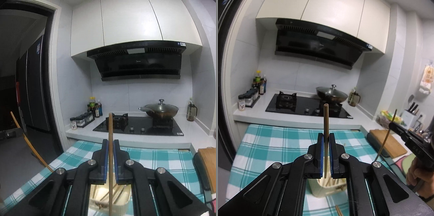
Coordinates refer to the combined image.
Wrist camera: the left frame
the teal checked tablecloth seen at (161, 158)–the lidded wok seen at (160, 110) distance (mm) = 360
the teal checked tablecloth seen at (161, 158) distance to camera (mm) = 492
sensor-to-lidded wok seen at (160, 110) distance (mm) = 707
point (47, 117) ↔ point (100, 118) distance (mm) = 596
estimated depth of point (78, 54) (mm) = 905
nearer item, point (100, 118) vs point (147, 44) = point (147, 44)
